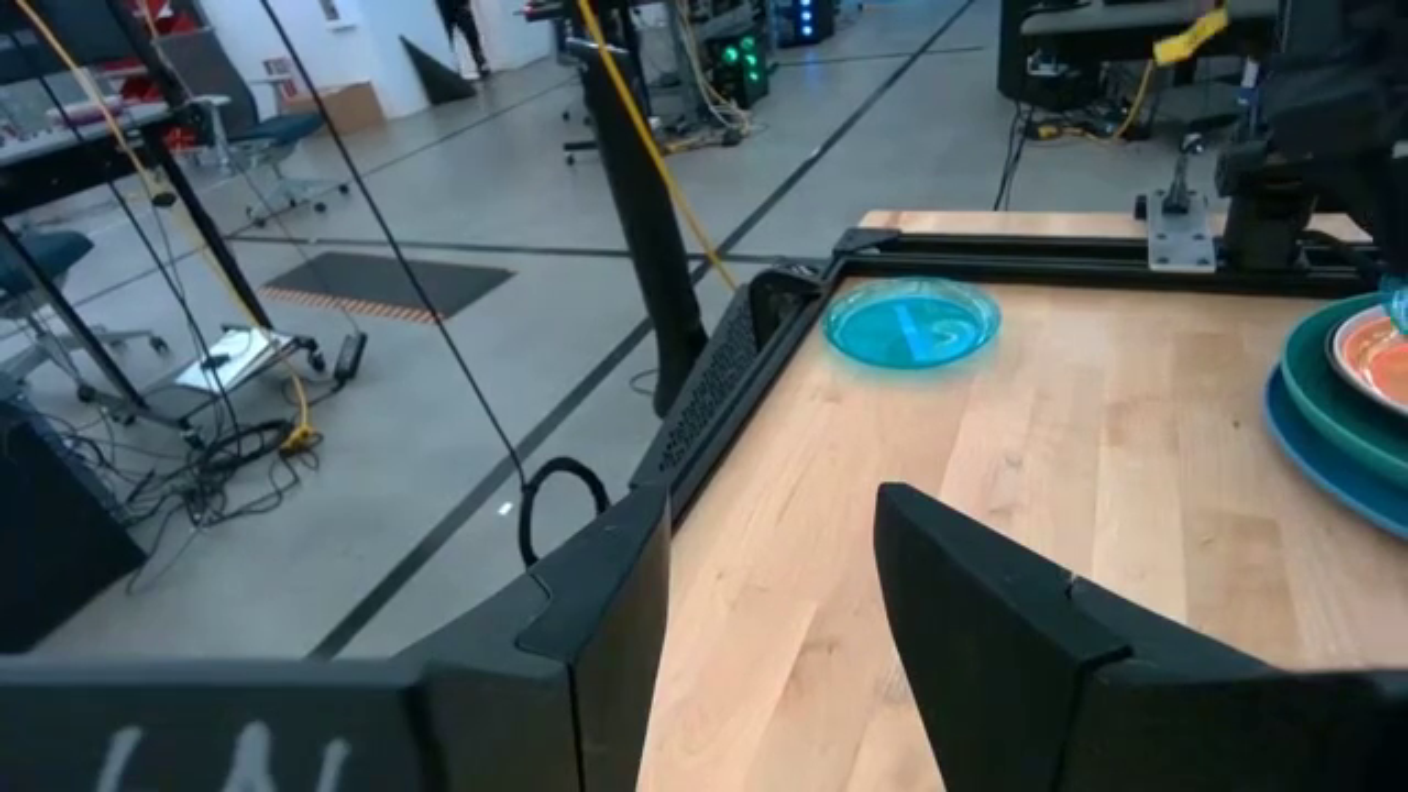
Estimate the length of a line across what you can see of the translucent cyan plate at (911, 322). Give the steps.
Real size ~ 15.5 cm
Edge pixels: (823, 324), (999, 324)
Apparent size = 999 - 823 = 176 px
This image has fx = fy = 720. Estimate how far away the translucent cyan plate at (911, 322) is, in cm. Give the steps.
Distance from the camera = focal length * real size / apparent size = 720 * 15.5 / 176 = 63.4 cm
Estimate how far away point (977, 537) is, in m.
0.09
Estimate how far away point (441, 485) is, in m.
2.06
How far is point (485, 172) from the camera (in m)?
4.78
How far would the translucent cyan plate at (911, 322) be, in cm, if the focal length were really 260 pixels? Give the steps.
Distance from the camera = focal length * real size / apparent size = 260 * 15.5 / 176 = 22.9 cm
